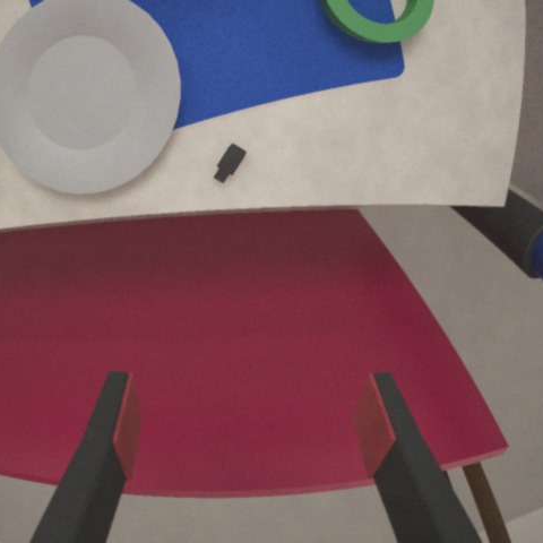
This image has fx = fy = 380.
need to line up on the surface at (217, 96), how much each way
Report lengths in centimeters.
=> left: 1.6, up: 6.4
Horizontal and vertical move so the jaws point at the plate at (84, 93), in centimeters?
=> left: 14.6, up: 7.5
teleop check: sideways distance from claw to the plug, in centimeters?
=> left: 0.4
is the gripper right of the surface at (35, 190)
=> yes
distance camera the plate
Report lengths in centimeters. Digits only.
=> 32.1
